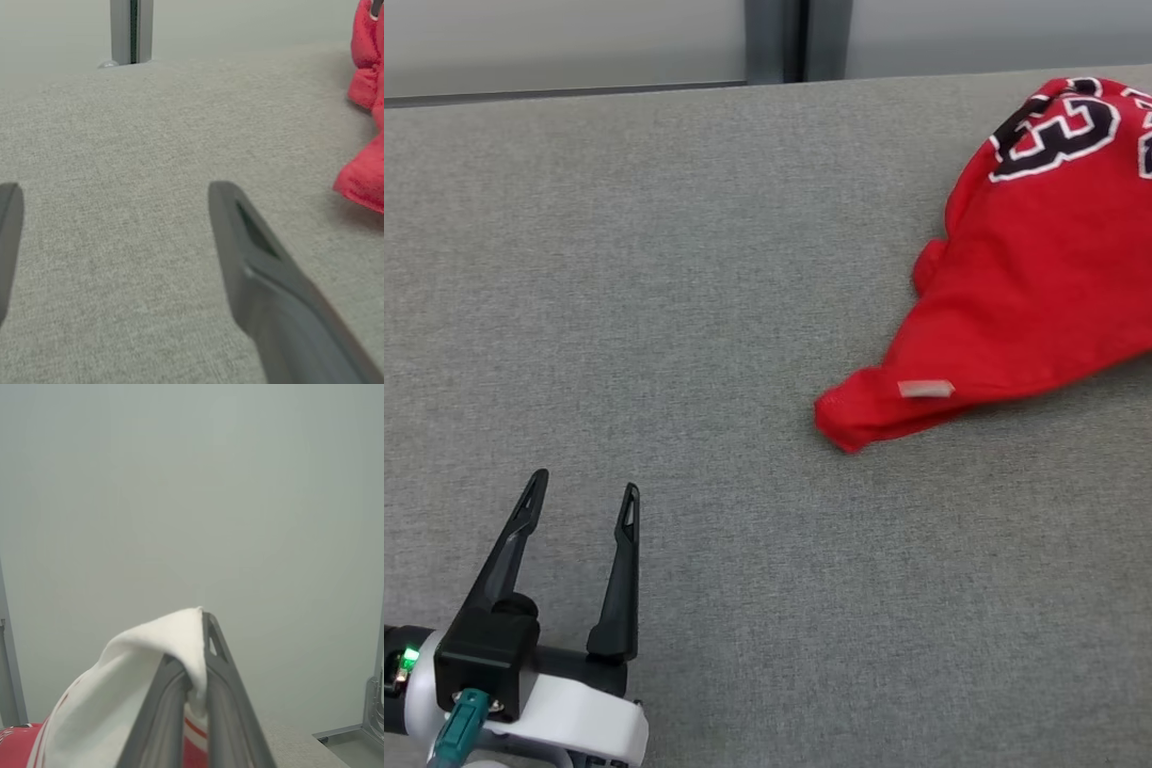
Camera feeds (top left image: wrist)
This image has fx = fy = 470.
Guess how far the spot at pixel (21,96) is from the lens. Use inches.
approx. 13.4 in
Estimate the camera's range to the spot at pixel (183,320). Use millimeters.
approx. 180 mm
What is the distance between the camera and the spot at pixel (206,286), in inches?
approx. 7.6 in
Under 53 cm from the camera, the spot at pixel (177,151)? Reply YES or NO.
YES
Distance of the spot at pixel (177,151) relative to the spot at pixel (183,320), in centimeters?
approx. 11.4 cm
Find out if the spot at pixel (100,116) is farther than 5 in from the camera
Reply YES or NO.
YES
